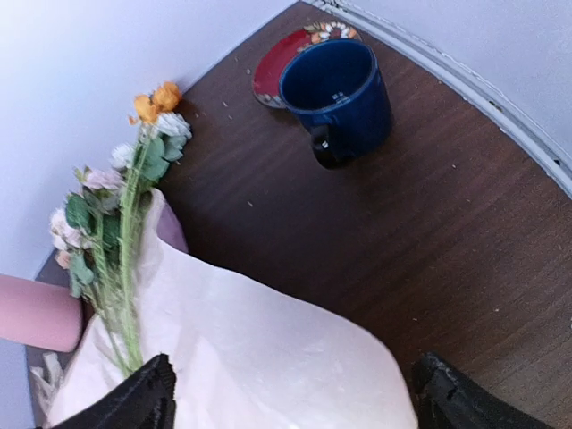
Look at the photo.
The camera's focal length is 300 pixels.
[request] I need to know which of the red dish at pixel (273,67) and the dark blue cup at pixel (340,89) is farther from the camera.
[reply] The red dish is more distant.
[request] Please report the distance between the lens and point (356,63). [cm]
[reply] 25.3 cm from the camera.
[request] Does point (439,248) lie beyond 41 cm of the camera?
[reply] No
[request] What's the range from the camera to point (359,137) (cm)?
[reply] 25.2 cm from the camera.
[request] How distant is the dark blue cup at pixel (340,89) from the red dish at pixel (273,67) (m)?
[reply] Around 0.145 m, point to point.
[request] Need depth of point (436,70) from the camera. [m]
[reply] Its depth is about 0.289 m.
